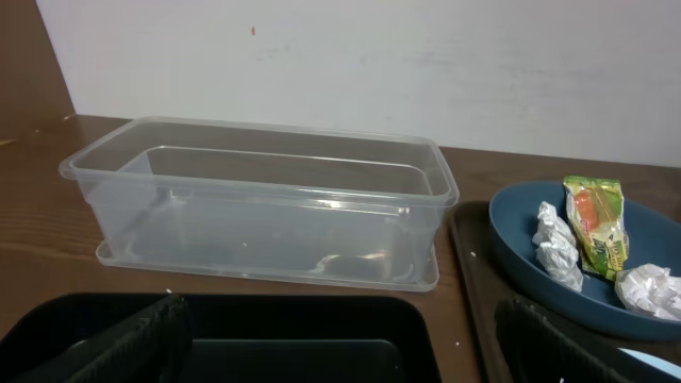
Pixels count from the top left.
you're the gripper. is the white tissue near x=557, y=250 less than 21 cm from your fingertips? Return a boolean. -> false
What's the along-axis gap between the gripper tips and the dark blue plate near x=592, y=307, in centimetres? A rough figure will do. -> 13 cm
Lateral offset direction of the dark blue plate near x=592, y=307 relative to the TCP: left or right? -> right
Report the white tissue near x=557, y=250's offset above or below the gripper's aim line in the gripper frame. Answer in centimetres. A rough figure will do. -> down: 11 cm
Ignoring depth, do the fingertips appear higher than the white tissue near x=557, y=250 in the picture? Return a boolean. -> false
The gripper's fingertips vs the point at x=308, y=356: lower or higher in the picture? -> higher
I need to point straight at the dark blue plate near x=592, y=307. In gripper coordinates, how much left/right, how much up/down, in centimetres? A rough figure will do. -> right: 19 cm, down: 12 cm
